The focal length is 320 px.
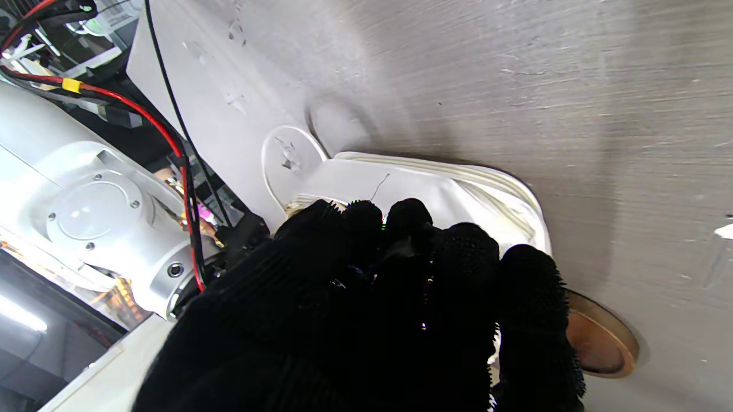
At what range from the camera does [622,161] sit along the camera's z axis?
6.55 inches

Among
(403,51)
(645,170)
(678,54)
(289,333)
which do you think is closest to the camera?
(289,333)

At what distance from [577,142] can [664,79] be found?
0.047 metres

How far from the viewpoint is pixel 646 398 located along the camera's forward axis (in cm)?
29.9

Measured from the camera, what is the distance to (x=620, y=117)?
0.502ft

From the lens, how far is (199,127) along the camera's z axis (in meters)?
0.683

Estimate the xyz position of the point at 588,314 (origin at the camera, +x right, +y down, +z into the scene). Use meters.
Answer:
(0.180, 0.088, 0.259)

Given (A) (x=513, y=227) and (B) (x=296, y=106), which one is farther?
(B) (x=296, y=106)

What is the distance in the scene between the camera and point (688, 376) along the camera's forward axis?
24.0 cm

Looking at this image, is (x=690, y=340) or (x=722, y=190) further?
(x=690, y=340)

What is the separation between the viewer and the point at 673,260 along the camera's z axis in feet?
0.605

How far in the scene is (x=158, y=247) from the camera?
0.252 m

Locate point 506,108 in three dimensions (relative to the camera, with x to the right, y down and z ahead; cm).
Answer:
(8.1, -5.6, 18.9)

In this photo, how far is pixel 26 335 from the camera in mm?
3561

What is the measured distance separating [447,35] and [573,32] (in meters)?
0.063

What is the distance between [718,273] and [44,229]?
0.469m

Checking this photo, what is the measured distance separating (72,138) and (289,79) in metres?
0.199

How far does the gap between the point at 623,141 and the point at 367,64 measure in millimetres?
164

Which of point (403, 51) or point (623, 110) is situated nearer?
point (623, 110)

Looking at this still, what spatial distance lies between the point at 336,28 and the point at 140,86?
787mm

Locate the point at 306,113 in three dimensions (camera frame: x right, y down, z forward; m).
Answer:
(-0.065, -0.099, 0.345)

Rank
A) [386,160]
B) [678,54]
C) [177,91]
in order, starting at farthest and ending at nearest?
1. [177,91]
2. [386,160]
3. [678,54]

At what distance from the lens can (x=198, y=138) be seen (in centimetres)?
76.5
